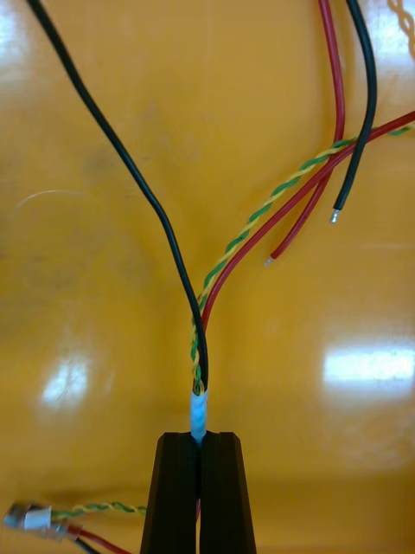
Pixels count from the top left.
[request] Camera distance of the spot at pixel (287, 154)? Give it in centimeters. Use a full sentence.
[reply] The depth of the spot at pixel (287, 154) is 9 cm.
[request] Does the spot at pixel (40, 423) lie farther from the camera than the spot at pixel (390, 181)? Reply YES or NO.
[reply] YES
[request] Range to the spot at pixel (92, 408)? Give it in centimeters. Use a full sentence.
[reply] The spot at pixel (92, 408) has a depth from the camera of 12 cm.
[request] Tell me the distance from the viewpoint to the spot at pixel (194, 227). Give it in centimeters. Use a full sentence.
[reply] Relative to the camera, the spot at pixel (194, 227) sits at a depth of 9 cm.
[request] I need to know which is nearer the camera, the spot at pixel (370, 66) or the spot at pixel (376, 283). Use a full sentence.
[reply] From the camera's viewpoint, the closer of the spot at pixel (370, 66) and the spot at pixel (376, 283) is the spot at pixel (370, 66).
[request] What is the true 3D distance from the spot at pixel (390, 181) to the spot at pixel (376, 283)? Give it in centimeters. Use a full sentence.
[reply] The direct distance between the spot at pixel (390, 181) and the spot at pixel (376, 283) works out to 3 cm.
